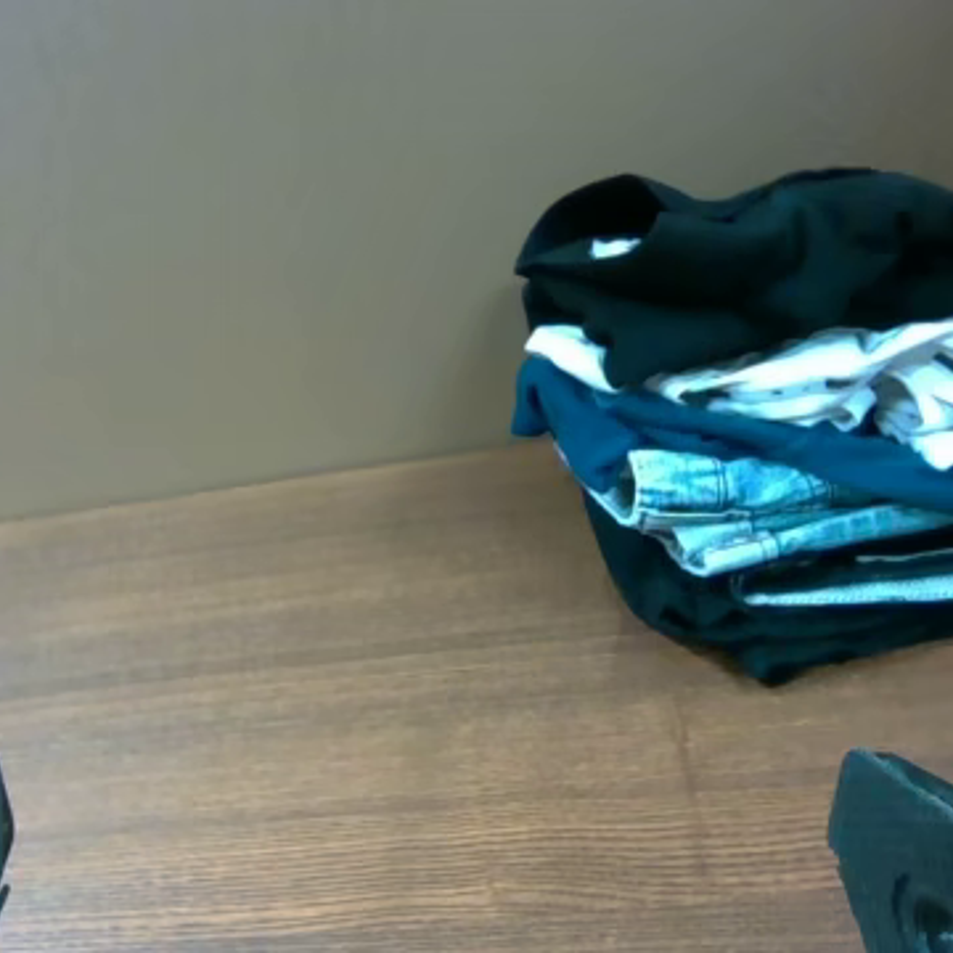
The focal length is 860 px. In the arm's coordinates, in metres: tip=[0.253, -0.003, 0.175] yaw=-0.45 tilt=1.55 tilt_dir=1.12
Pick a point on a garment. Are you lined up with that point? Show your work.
Garment: pixel (951, 379)
Going straight down, the gripper lands: below the image
Gap right in the image ≈ 0.207 m
Gap up in the image ≈ 0.280 m
Image right, in the arm's axes = (cos(yaw), sin(yaw)) = (cos(-0.45), sin(-0.45)) = (0.900, -0.435)
Image up, in the arm's axes = (-sin(yaw), cos(yaw)) = (0.435, 0.900)
Move = gap right * image right + gap up * image up = 0.207 * (0.900, -0.435) + 0.280 * (0.435, 0.900) = (0.308, 0.162) m
New position = tip + move = (0.253, -0.003) + (0.308, 0.162) = (0.561, 0.159) m
Length of the move = sqrt(0.308^2 + 0.162^2) = 0.348 m
Lined up (within 0.02 m)? 0.348 >= 0.02, so no
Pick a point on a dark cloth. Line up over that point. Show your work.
Dark cloth: pixel (851, 247)
Going straight down, the gripper lands: below the image
Gap right in the image ≈ 0.182 m
Gap up in the image ≈ 0.325 m
Image right, in the arm's axes = (cos(yaw), sin(yaw)) = (cos(-0.45), sin(-0.45)) = (0.900, -0.435)
Image up, in the arm's axes = (-sin(yaw), cos(yaw)) = (0.435, 0.900)
Move = gap right * image right + gap up * image up = 0.182 * (0.900, -0.435) + 0.325 * (0.435, 0.900) = (0.305, 0.213) m
New position = tip + move = (0.253, -0.003) + (0.305, 0.213) = (0.558, 0.210) m
Length of the move = sqrt(0.305^2 + 0.213^2) = 0.372 m
Lined up before the move (within 0.02 m)? 0.372 >= 0.02, so no
